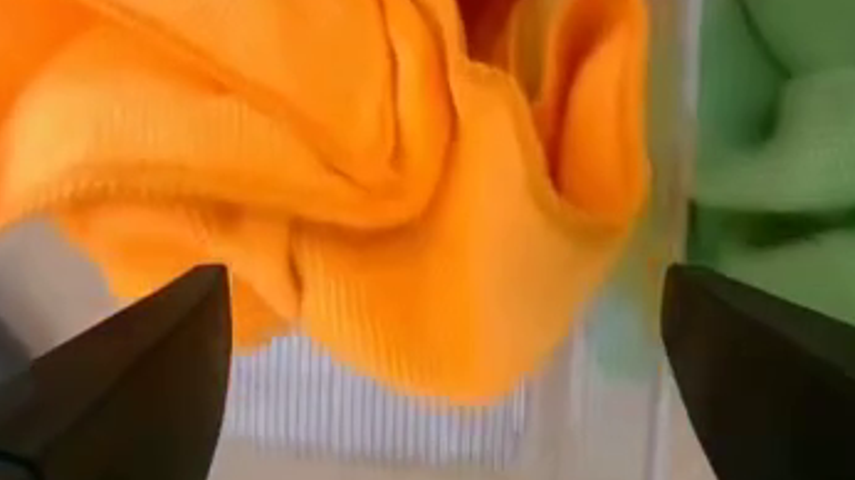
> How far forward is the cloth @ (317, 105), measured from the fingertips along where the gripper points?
About 0.056 m.
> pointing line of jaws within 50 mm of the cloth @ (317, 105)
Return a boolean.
True
